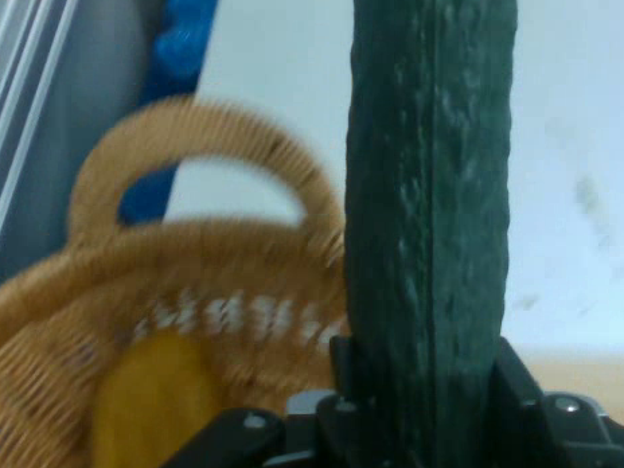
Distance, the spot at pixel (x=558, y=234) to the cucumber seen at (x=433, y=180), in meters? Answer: About 0.275 m
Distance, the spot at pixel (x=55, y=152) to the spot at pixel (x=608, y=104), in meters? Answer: About 0.324 m
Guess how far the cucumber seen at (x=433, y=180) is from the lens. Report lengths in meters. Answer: About 0.139 m
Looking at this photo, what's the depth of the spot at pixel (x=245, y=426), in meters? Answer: About 0.128 m
